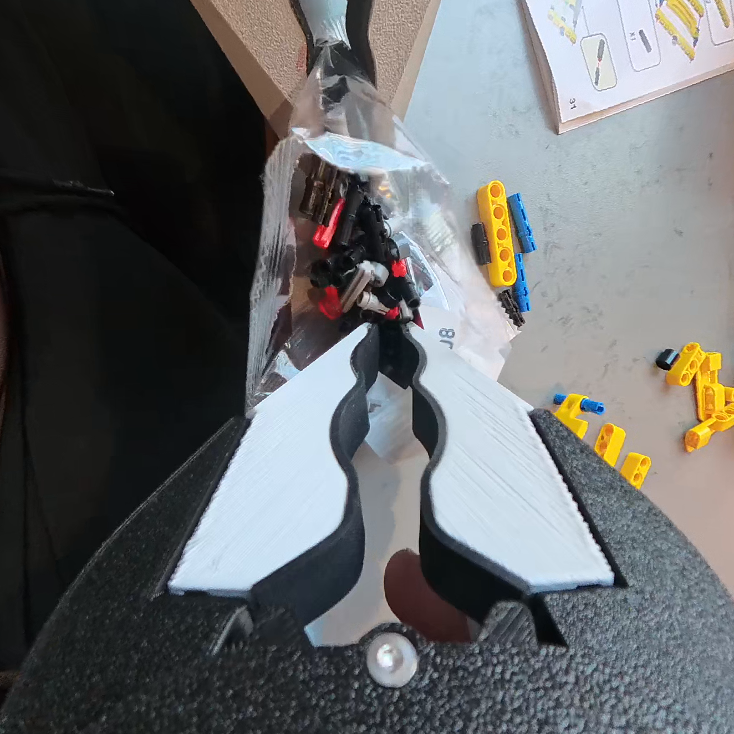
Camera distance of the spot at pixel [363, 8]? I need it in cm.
10.9 cm

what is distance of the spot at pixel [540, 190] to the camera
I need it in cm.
18.4 cm

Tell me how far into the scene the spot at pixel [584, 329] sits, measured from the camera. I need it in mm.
198 mm

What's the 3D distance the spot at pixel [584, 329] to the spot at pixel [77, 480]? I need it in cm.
24.7 cm

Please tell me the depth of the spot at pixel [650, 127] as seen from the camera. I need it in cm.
20.0 cm

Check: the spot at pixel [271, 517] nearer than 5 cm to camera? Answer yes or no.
no

